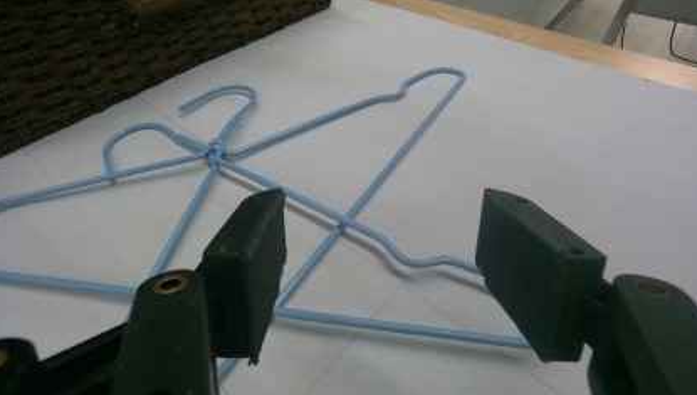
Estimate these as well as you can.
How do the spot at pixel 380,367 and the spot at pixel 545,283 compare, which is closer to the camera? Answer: the spot at pixel 545,283
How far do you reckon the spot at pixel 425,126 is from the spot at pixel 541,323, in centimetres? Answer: 21.9 cm
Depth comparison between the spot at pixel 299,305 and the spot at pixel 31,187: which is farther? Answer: the spot at pixel 31,187
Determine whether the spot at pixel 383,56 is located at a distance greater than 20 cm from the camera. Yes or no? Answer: yes
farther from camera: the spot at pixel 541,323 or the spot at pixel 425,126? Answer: the spot at pixel 425,126
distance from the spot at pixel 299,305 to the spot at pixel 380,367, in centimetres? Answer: 5.0 cm
